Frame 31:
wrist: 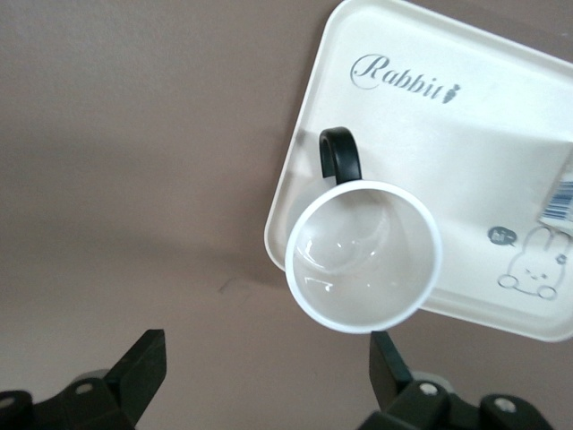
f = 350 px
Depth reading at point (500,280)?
It's about 30.7 cm away.
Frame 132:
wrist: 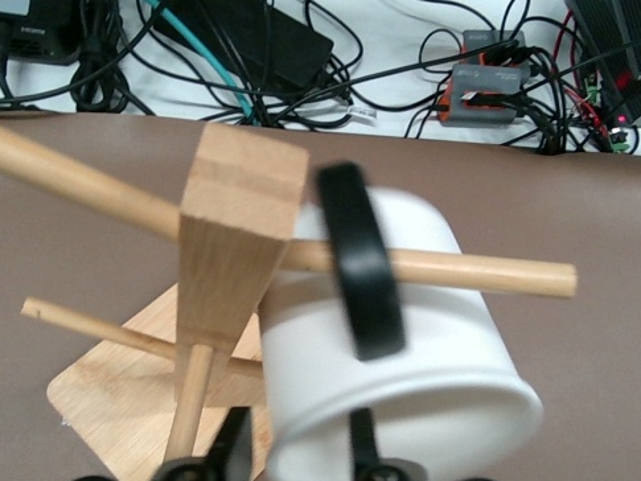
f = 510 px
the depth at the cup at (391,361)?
Somewhere near 14.7 cm.
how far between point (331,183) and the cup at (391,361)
They're about 5.5 cm apart.
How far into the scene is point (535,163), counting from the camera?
Maybe 62.0 cm.
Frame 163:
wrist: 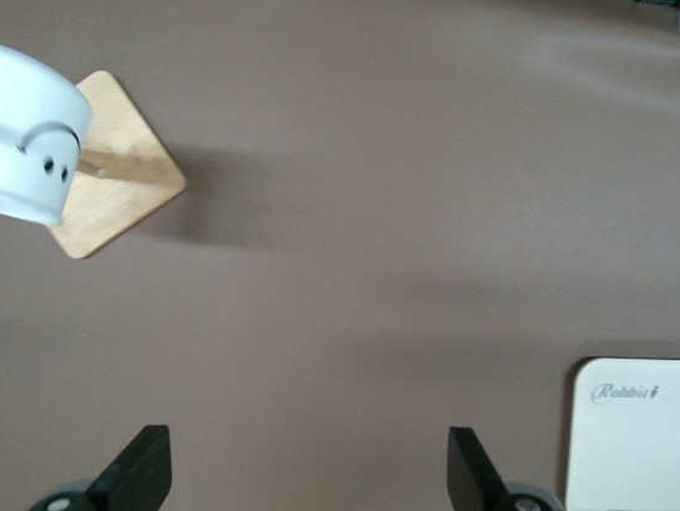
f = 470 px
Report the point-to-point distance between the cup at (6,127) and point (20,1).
Roughly 39.8 cm in a straight line.
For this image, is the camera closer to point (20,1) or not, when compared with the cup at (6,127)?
No
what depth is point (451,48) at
Around 57.2 cm.
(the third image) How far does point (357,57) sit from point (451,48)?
Best guess: 11.3 cm.
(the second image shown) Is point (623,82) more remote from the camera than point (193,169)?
Yes
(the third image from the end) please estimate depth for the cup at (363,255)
The depth is 29.3 cm.
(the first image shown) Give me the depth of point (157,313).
Looks like 29.9 cm.
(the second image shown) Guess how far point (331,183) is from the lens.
14.8 cm or so.
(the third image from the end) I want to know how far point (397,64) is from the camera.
Somewhere near 26.2 cm.
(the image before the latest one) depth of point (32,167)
It's about 12.3 cm away.
